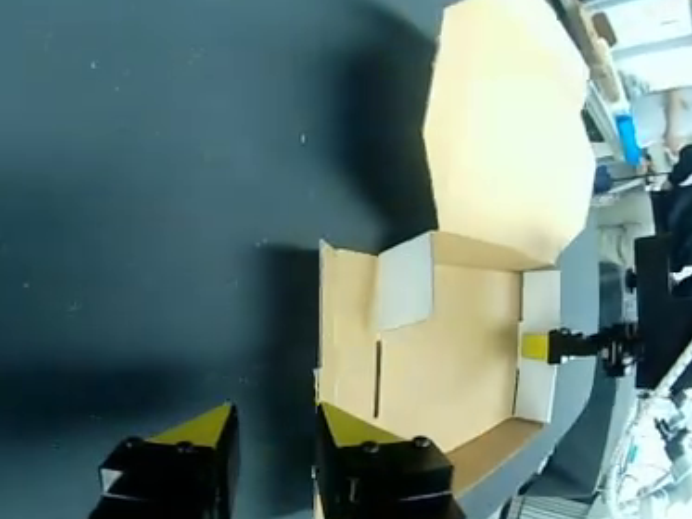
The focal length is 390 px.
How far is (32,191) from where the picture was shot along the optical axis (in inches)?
4.18

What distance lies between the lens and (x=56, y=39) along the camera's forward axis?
110 millimetres

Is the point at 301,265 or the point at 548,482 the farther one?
the point at 548,482

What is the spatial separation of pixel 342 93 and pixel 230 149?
8.4 cm

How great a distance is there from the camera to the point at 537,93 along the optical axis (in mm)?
225

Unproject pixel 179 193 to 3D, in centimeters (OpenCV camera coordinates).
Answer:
(-6.7, -2.7, 14.6)

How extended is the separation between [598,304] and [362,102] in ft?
2.201

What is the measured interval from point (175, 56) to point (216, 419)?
0.151m

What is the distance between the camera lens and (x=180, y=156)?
0.484ft

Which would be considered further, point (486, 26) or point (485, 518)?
point (485, 518)

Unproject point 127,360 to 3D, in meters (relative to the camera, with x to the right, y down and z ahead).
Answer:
(-0.081, 0.038, 0.127)

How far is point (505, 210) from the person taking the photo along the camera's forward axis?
22.7 cm

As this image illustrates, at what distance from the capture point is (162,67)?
0.143 metres

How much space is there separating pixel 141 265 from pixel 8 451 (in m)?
0.093

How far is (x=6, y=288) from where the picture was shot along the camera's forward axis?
0.320ft

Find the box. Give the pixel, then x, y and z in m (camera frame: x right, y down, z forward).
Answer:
[446,351], at (0.070, 0.062, 0.259)

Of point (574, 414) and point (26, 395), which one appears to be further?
point (574, 414)

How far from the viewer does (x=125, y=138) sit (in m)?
0.132
